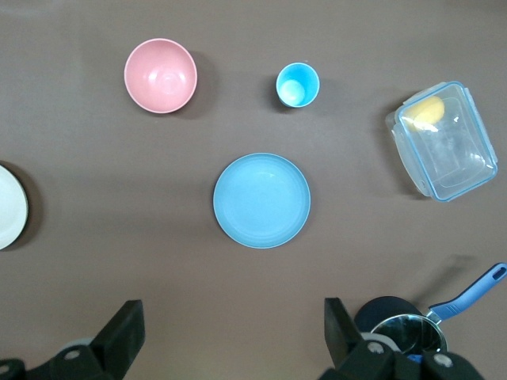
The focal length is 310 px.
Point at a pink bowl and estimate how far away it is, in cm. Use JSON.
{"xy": [161, 70], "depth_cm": 60.7}
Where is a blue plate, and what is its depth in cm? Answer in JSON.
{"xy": [261, 198], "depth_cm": 64.8}
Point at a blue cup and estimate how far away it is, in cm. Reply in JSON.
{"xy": [298, 83], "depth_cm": 61.3}
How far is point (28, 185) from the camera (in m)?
0.65
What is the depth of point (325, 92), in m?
0.63
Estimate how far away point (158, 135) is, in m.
0.64
